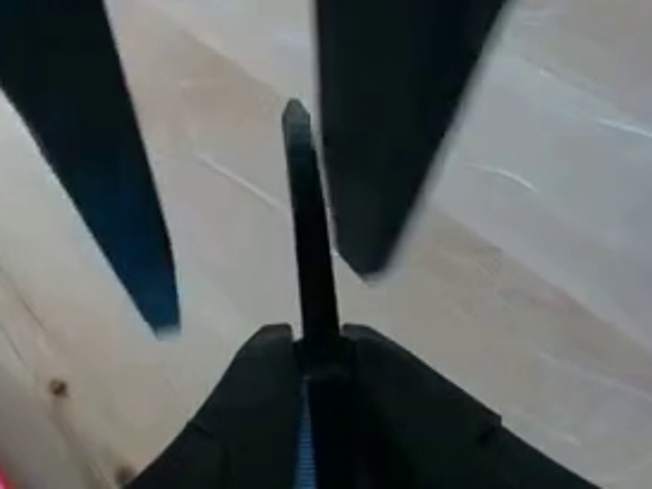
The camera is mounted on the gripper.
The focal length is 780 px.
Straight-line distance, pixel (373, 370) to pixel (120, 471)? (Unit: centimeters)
approx. 8 centimeters

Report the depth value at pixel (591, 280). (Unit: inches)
approx. 6 inches

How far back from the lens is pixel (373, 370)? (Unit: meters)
approx. 0.09 meters

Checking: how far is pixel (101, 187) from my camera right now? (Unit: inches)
approx. 3 inches

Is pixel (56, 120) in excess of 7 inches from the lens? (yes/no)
no

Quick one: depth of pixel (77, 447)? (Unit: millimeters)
approx. 155 millimeters

